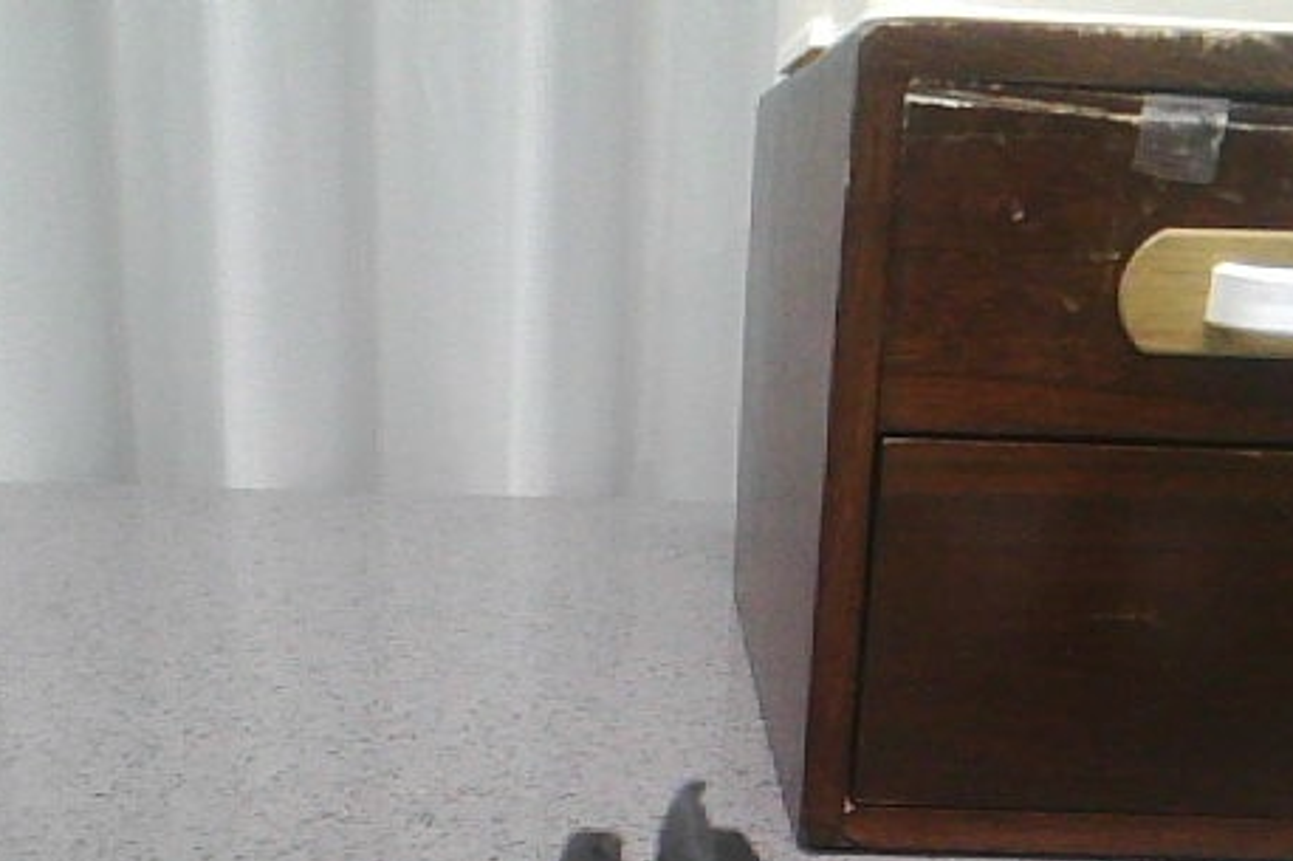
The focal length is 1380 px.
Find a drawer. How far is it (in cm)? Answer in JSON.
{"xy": [1122, 628], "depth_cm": 35.9}
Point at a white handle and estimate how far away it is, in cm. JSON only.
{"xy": [1285, 303], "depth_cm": 30.7}
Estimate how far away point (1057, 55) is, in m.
0.32
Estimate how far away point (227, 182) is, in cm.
73.4
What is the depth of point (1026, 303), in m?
0.33
